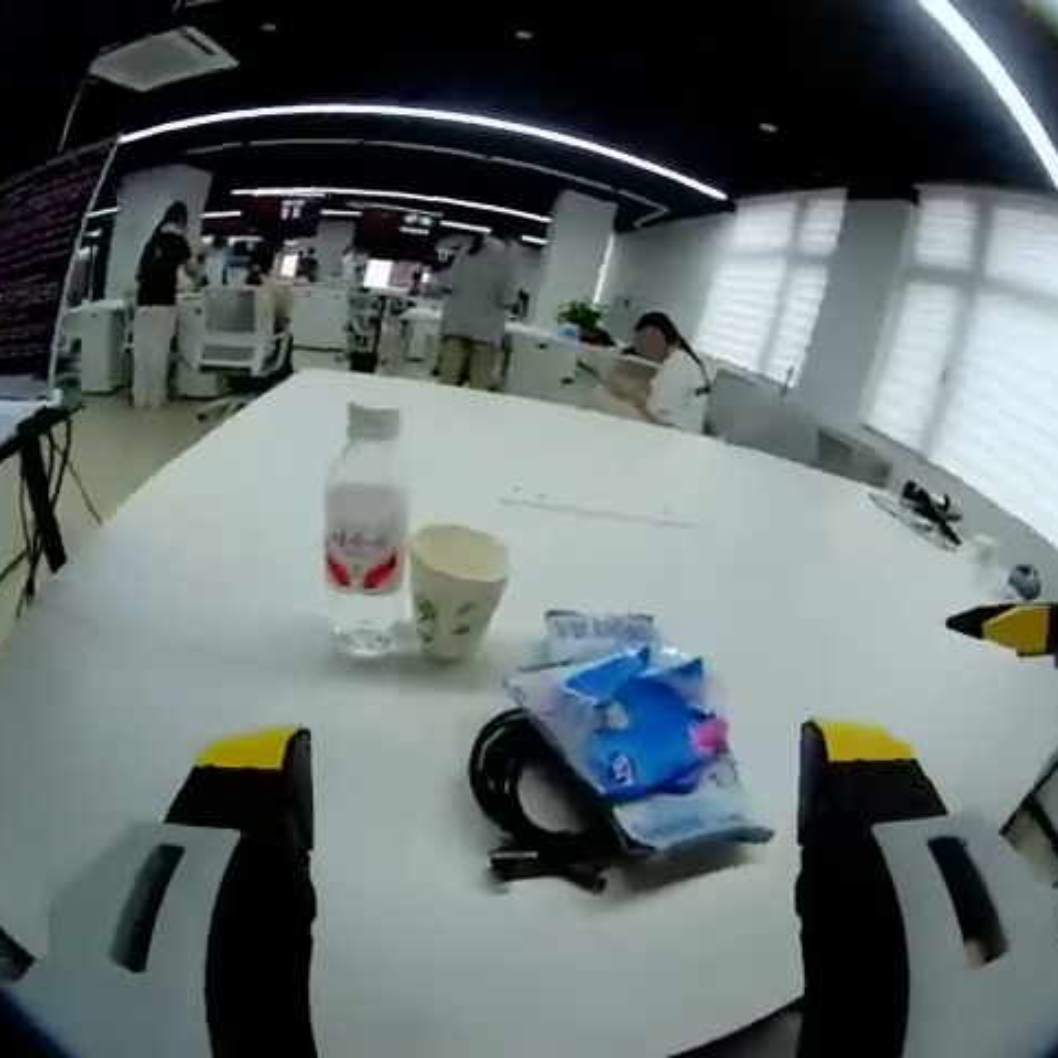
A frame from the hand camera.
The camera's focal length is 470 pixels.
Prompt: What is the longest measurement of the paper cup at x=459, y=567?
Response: Approximately 9.8 centimeters.

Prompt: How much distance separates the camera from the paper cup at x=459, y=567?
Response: I'd say 30.9 centimeters.

